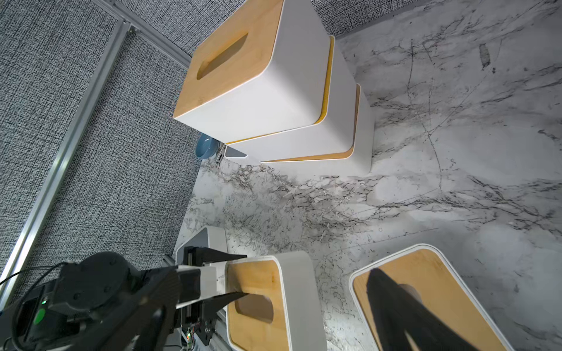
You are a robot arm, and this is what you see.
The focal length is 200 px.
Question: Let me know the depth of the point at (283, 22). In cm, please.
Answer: It's roughly 18.2 centimeters from the lens.

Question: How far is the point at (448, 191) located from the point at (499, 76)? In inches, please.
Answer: Approximately 6.8 inches.

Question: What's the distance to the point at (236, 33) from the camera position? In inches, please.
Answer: I'd say 9.5 inches.

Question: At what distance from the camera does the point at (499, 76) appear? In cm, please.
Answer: The camera is 28.6 centimeters from the point at (499, 76).

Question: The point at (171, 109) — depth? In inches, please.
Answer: It's about 31.9 inches away.

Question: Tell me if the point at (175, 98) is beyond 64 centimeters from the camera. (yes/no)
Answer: Yes

